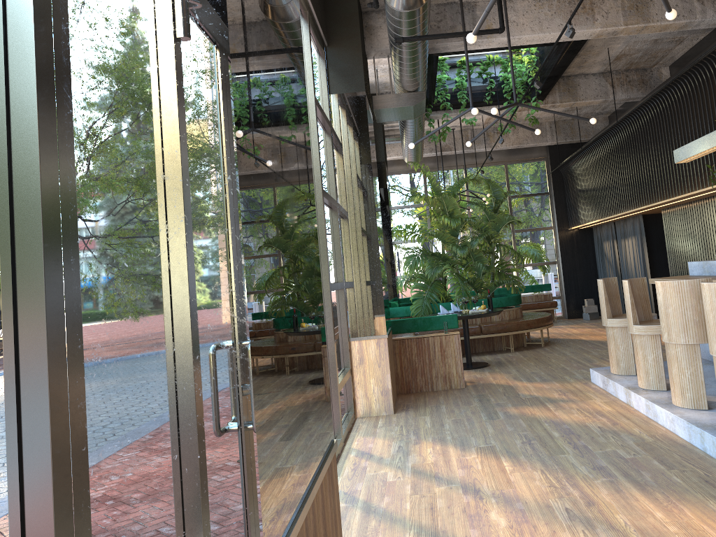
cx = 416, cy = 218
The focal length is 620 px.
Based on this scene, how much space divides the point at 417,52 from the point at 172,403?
5276 mm

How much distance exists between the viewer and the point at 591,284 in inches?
559

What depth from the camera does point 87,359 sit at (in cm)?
129

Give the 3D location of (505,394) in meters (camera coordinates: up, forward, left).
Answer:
(-1.86, 6.58, -0.94)

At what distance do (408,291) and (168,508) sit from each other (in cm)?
1321

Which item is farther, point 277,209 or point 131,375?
point 277,209

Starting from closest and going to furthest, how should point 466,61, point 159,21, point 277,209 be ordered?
1. point 159,21
2. point 277,209
3. point 466,61

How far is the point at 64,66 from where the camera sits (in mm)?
1342

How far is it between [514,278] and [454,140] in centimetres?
410

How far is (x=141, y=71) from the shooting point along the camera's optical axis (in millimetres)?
1341

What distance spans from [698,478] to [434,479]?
63.4 inches

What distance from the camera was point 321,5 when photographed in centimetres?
615

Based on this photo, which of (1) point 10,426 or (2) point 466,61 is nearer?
(1) point 10,426

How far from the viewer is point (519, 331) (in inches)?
380

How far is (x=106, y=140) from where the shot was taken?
133 centimetres

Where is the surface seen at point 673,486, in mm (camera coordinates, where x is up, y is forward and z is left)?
(-1540, 3575, -1479)

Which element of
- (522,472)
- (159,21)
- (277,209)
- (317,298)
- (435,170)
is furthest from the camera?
(435,170)

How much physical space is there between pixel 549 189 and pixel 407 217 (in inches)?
134

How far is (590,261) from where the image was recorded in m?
14.3

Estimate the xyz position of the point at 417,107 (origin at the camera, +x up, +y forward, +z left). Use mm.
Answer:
(1354, 7535, 4)

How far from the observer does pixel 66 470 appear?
1.25m

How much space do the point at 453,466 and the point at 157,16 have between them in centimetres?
377
